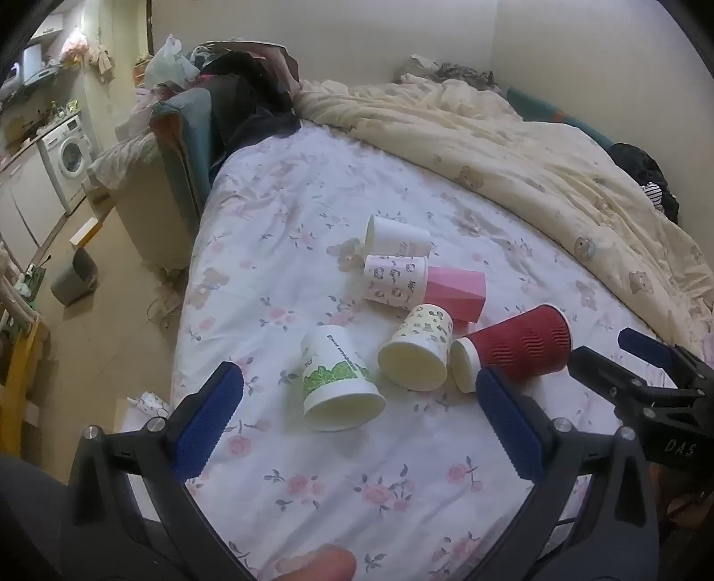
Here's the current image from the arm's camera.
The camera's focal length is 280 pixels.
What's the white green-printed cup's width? approximately 59 millimeters
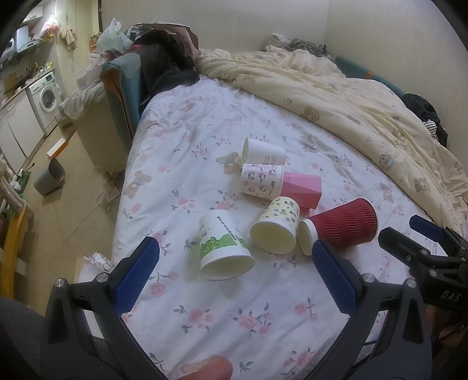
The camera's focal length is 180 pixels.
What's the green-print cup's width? approximately 58 millimeters
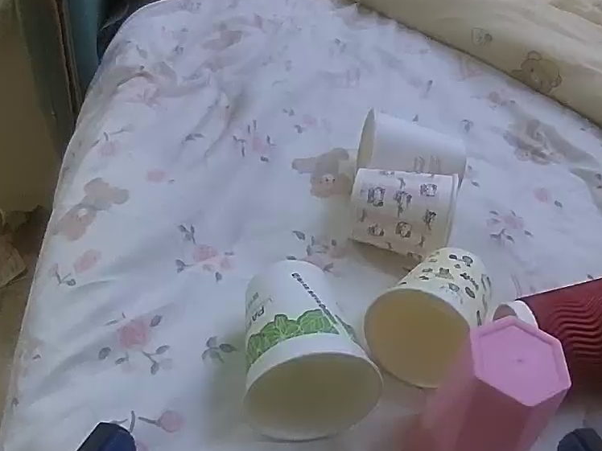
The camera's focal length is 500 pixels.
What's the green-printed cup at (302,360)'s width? approximately 58 millimeters
